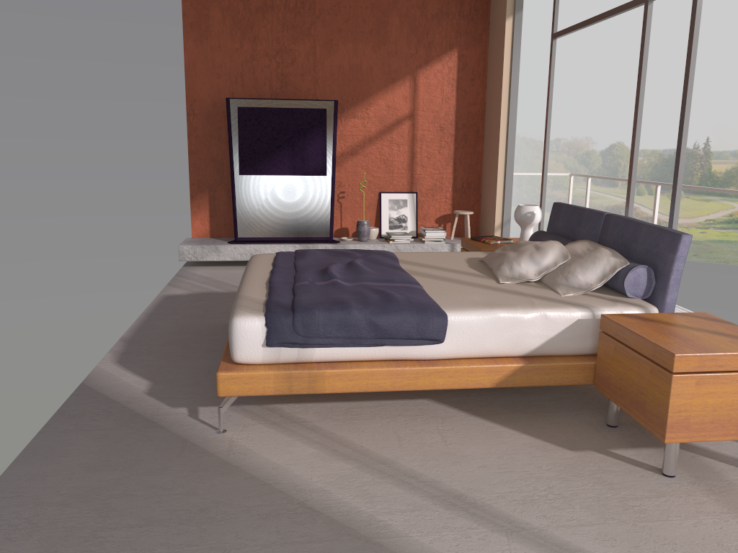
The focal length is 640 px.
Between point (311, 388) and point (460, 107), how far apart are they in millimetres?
5364

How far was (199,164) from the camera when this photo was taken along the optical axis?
738 cm

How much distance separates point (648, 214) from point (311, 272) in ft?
68.7

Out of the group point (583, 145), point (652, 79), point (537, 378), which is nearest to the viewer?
point (537, 378)

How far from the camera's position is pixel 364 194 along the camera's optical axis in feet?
24.0

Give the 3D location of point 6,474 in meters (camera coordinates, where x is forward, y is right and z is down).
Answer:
(2.67, -1.51, 0.83)

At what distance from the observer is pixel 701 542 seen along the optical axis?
7.46 ft

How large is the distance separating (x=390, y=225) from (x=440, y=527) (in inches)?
220

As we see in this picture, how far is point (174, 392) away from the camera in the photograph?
3579 mm

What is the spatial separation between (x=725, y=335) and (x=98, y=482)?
2.75 metres

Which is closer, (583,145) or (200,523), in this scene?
(200,523)

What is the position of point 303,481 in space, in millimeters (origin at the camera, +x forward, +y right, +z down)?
(2651, -273, 850)

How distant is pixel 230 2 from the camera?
707 cm

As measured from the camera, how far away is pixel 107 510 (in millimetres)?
2419

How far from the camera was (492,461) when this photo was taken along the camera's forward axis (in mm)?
2834

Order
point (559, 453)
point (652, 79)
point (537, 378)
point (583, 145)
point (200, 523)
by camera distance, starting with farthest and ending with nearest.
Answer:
point (583, 145), point (652, 79), point (537, 378), point (559, 453), point (200, 523)

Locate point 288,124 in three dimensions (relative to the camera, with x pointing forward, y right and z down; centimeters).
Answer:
(701, -88, -167)

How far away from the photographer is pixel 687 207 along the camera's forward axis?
2146 centimetres

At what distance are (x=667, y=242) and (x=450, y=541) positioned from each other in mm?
2101

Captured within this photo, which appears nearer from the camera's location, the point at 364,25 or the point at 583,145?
the point at 364,25

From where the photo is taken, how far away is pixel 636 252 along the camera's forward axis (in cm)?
371

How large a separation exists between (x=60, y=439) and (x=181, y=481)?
2.49 ft

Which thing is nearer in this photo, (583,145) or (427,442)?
(427,442)
